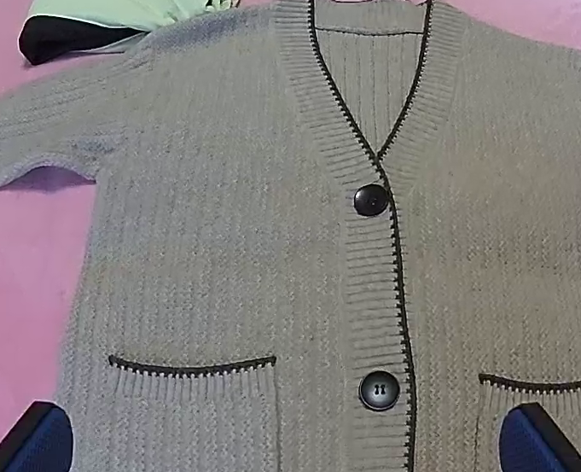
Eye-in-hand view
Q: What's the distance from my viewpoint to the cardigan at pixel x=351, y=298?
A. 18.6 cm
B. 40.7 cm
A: B. 40.7 cm
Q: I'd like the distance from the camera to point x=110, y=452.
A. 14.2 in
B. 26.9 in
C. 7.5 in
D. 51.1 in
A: A. 14.2 in
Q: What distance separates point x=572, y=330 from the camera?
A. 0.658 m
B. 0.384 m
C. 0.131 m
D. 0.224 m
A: B. 0.384 m
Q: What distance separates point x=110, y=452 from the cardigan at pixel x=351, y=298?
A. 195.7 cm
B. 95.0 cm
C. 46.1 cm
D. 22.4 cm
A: D. 22.4 cm
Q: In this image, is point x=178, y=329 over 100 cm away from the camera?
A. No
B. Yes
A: A. No
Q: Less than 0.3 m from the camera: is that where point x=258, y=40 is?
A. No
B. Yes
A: A. No
